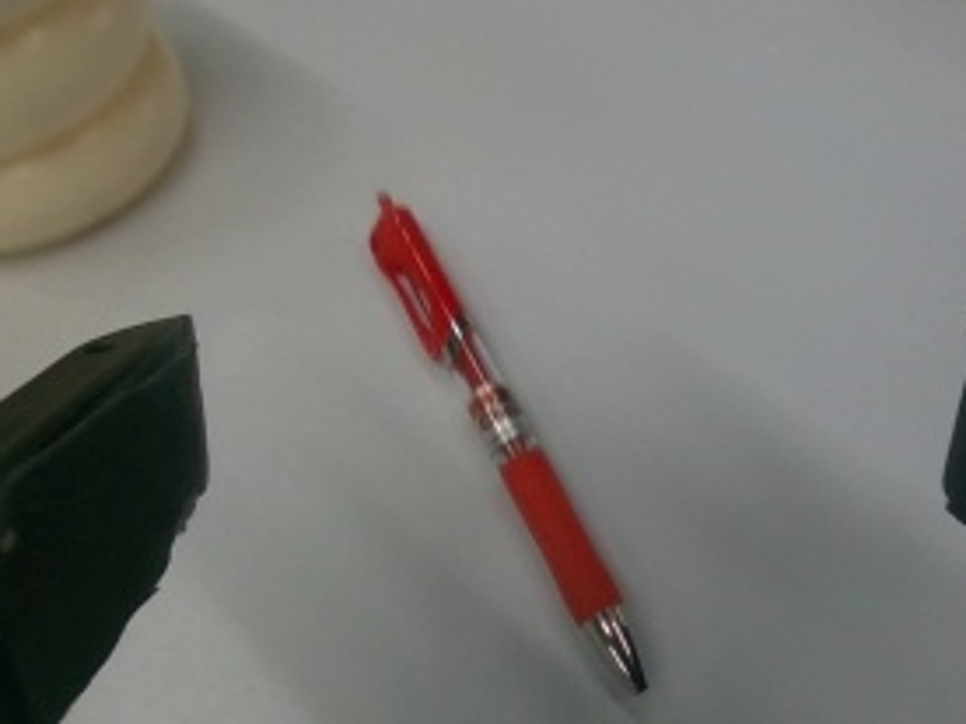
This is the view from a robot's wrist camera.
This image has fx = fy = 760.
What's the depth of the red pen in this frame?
213 millimeters
